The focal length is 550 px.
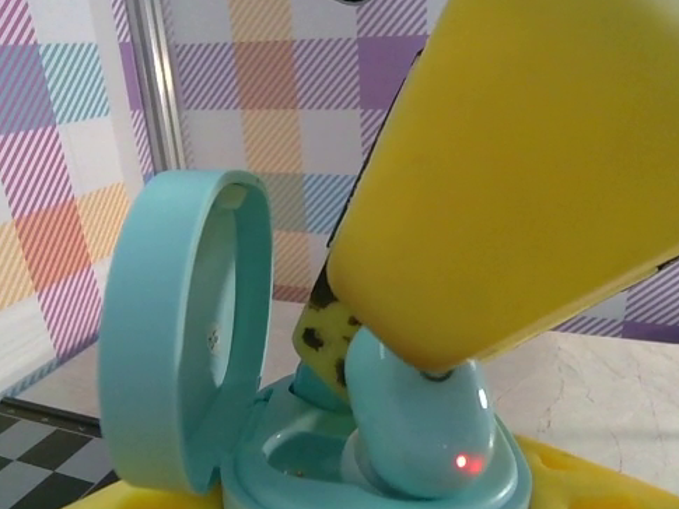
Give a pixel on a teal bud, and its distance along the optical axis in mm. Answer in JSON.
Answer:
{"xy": [423, 418], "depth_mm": 59}

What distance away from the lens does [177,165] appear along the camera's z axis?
0.824 m

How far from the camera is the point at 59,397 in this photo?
0.586 metres

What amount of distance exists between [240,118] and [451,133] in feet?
2.557

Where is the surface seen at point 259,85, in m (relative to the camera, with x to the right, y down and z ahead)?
(-0.107, -0.229, 0.760)

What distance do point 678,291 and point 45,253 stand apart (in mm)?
764

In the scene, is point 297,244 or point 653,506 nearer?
point 653,506

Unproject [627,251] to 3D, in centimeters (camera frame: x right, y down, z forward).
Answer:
(2.1, 0.0, 3.9)

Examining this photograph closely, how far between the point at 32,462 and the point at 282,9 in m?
0.574

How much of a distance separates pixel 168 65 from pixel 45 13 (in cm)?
17.3

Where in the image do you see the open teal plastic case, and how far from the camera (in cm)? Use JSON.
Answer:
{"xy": [354, 508], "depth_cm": 5.4}

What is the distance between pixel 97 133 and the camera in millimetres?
723

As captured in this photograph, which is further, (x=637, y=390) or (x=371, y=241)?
(x=637, y=390)

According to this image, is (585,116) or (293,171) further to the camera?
(293,171)

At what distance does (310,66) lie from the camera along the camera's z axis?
2.382 feet

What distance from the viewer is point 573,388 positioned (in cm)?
53.9

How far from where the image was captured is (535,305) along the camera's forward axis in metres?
0.043

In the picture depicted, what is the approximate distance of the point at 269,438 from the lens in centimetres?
6.9

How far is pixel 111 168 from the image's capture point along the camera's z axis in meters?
0.751
